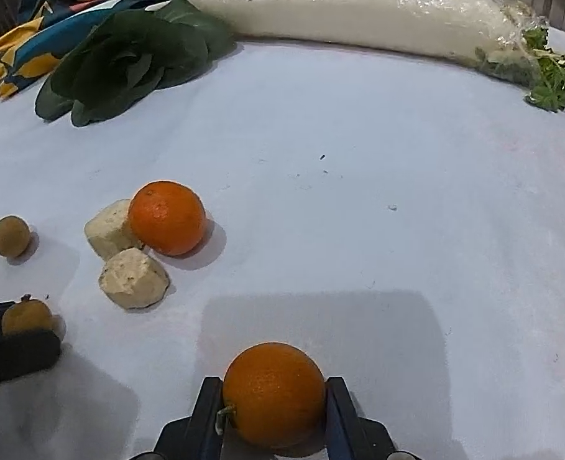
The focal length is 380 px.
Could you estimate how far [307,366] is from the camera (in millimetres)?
105

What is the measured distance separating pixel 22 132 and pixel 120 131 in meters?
0.135

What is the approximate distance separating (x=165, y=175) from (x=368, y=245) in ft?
0.385

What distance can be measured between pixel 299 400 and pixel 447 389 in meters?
0.059

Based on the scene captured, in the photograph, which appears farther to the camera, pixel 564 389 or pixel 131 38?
pixel 131 38

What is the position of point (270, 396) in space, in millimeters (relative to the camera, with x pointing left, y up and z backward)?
(3, -44, -96)

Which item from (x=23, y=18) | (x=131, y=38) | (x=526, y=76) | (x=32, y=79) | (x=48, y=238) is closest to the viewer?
(x=48, y=238)

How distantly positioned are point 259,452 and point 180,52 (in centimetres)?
27.7

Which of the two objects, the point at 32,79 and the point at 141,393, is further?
the point at 32,79

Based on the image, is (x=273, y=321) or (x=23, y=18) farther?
(x=23, y=18)

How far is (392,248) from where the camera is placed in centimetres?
15.8

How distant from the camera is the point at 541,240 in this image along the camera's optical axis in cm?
15.2

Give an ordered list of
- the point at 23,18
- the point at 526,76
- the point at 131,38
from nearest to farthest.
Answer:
the point at 526,76 < the point at 131,38 < the point at 23,18

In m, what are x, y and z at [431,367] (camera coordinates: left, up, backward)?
(-0.054, -0.047, -0.124)

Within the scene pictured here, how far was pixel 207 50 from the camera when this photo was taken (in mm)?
279

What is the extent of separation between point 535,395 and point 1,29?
2.996 ft

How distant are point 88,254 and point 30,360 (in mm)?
67

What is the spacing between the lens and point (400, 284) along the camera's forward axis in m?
0.147

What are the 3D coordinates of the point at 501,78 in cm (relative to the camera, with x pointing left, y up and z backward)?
(-16.6, 12.3, -24.4)

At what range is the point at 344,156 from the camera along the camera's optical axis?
0.198 m

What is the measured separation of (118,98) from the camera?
10.52 inches

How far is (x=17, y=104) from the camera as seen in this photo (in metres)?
0.343

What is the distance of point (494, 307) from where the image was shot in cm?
13.5
